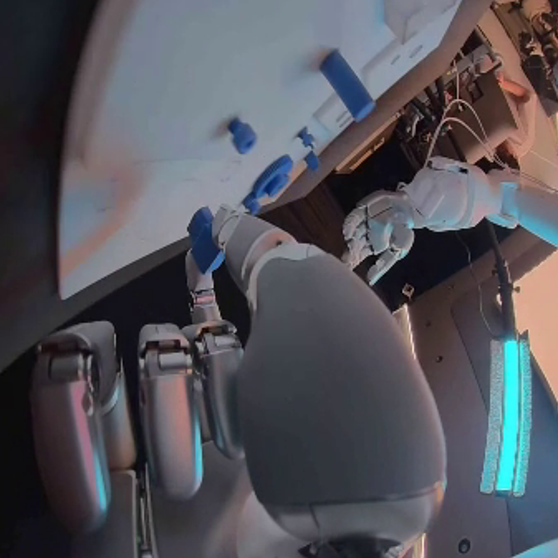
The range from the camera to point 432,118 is 64.7 cm.
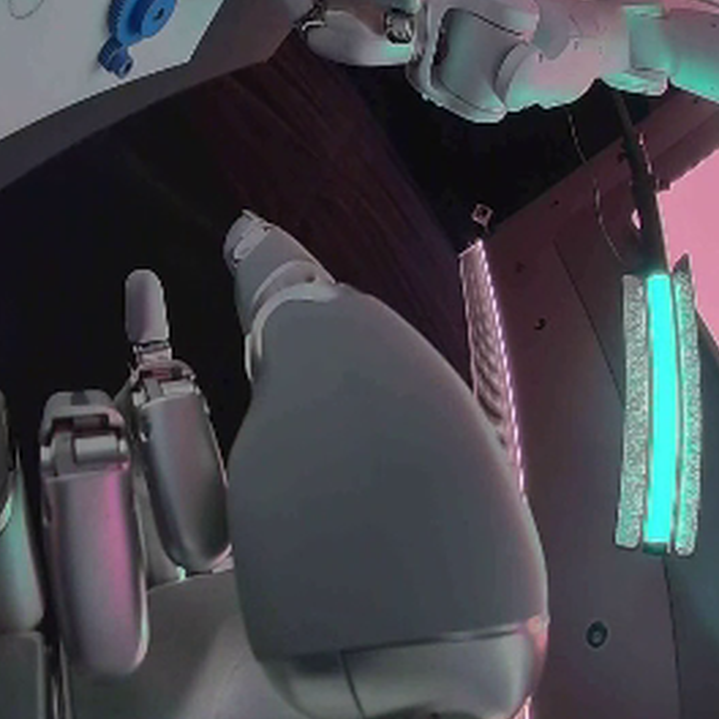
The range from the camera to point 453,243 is 279.1 cm.
